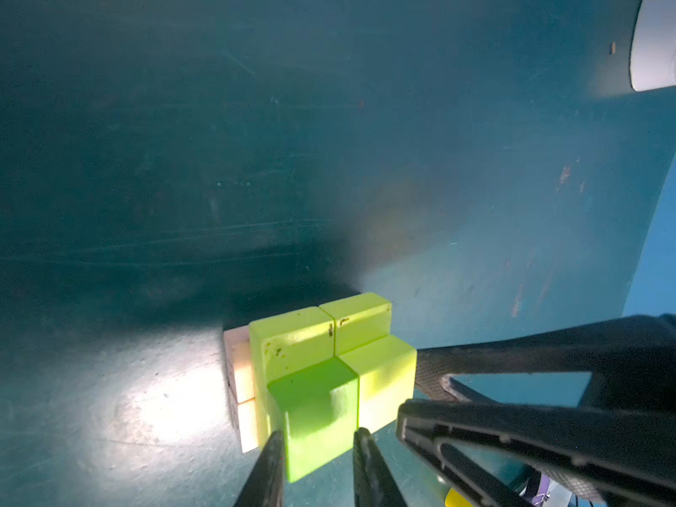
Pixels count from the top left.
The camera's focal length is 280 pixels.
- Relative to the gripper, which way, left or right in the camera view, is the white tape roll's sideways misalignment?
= right
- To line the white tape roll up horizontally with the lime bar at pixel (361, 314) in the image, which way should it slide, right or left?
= left
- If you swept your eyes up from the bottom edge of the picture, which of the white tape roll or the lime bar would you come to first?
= the lime bar
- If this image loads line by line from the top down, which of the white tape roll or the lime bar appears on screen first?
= the white tape roll
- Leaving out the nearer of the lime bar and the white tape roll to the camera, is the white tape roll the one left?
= yes
